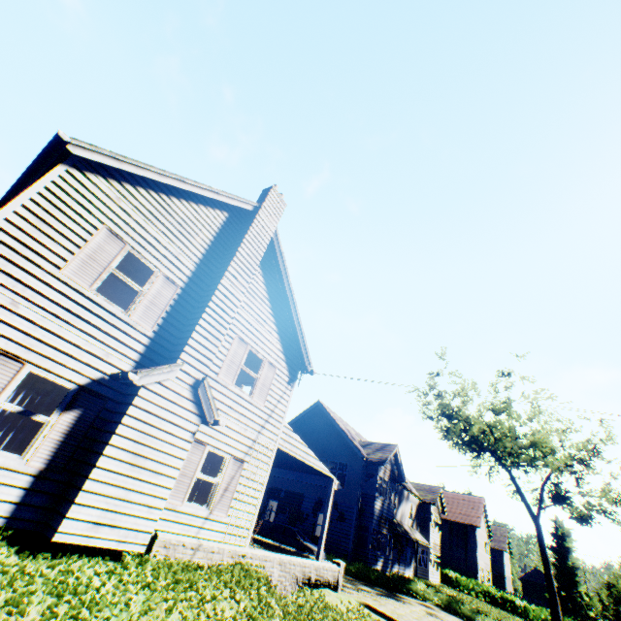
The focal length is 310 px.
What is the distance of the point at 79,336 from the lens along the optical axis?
275 inches

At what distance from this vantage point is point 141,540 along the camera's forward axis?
6.94 meters

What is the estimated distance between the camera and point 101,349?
7324 mm

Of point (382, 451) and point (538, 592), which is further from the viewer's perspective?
point (538, 592)

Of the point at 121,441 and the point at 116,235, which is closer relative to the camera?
the point at 121,441

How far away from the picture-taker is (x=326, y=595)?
1197 cm

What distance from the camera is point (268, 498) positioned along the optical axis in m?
26.9

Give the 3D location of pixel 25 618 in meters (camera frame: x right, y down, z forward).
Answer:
(-4.23, 4.58, 4.61)

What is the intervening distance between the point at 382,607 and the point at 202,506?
9.87 meters

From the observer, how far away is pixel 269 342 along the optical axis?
12211 millimetres

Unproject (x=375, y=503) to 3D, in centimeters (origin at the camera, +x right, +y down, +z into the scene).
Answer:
(486, 1431, 2306)

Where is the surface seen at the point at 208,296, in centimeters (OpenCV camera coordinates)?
(-319, -44, 969)

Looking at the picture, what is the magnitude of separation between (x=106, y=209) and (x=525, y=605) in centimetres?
4904

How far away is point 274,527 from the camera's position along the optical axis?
20609 millimetres

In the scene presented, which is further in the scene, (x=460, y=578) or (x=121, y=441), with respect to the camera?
(x=460, y=578)

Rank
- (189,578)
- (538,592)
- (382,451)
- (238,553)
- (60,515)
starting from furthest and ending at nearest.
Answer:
(538,592) → (382,451) → (238,553) → (189,578) → (60,515)

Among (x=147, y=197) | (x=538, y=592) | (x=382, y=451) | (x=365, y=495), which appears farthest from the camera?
(x=538, y=592)

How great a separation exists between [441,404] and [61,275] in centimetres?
3494

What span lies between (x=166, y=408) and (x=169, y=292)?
10.6 ft

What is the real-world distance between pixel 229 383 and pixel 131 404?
3.44 m

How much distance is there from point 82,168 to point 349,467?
990 inches

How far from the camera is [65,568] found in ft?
18.7

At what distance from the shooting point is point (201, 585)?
7.55 m
